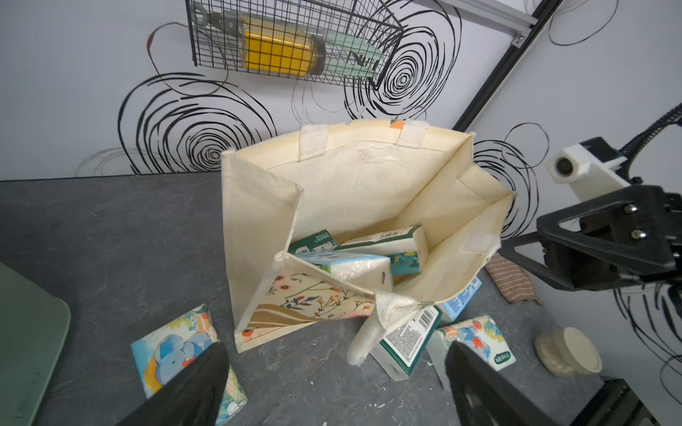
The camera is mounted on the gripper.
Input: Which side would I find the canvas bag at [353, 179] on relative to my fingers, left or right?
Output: right
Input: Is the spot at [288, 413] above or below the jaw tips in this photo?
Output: below
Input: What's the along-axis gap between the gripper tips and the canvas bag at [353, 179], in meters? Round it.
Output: about 0.29 m
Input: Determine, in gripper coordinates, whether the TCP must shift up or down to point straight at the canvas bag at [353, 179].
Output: down
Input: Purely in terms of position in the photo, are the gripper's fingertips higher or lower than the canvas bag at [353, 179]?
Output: lower
